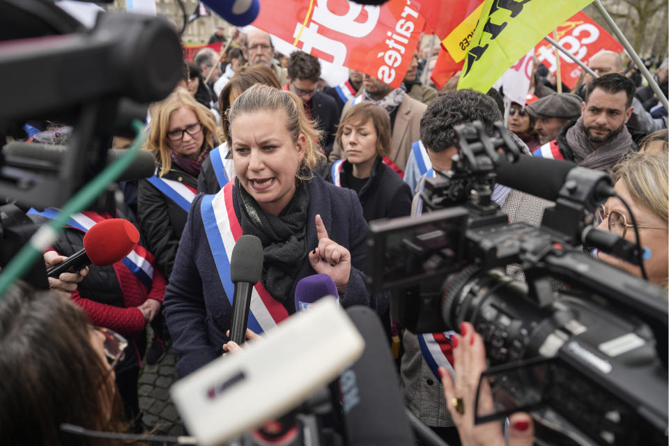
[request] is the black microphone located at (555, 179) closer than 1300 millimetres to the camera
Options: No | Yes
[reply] Yes
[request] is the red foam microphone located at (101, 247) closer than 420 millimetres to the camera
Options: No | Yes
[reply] No
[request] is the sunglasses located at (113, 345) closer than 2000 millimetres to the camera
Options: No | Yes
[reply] Yes
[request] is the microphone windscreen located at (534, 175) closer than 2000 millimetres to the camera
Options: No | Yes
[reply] Yes
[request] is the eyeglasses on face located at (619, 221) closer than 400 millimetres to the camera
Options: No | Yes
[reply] No
